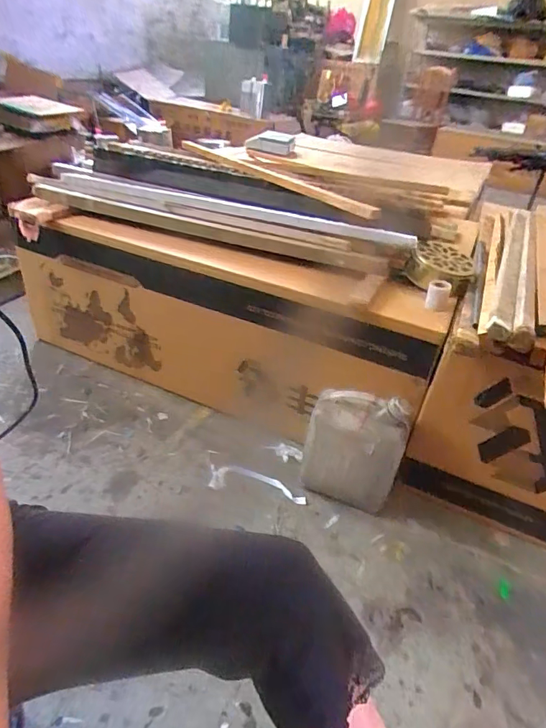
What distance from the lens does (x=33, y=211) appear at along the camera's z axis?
1.10 metres

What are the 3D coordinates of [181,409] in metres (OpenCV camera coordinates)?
(-0.252, 0.125, 1.227)

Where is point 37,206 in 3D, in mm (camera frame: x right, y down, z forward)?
(-603, -402, 1137)

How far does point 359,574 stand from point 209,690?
0.35 meters

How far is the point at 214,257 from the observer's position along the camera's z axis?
3.344 feet

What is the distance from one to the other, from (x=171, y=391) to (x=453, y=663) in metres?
0.90

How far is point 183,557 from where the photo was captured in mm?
448

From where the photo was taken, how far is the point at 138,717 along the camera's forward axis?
0.67 m

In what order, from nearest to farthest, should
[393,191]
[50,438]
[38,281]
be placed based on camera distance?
[50,438] < [38,281] < [393,191]

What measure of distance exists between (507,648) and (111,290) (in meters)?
1.17

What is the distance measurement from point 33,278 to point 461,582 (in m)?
1.31

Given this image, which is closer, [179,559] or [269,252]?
[179,559]

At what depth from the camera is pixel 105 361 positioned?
1.32 meters

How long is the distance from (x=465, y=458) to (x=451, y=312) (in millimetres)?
314

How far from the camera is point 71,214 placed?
1158mm

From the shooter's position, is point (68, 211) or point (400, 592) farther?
point (68, 211)

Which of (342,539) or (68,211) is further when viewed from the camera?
(68,211)

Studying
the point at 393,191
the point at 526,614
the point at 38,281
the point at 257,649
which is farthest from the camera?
the point at 393,191

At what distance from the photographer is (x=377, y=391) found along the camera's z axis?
3.183 feet

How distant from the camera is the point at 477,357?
2.672ft

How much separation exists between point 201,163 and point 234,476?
95.3 cm

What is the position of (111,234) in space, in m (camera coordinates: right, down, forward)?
(-0.394, -0.315, 1.083)

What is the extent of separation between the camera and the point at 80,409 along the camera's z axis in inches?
46.97
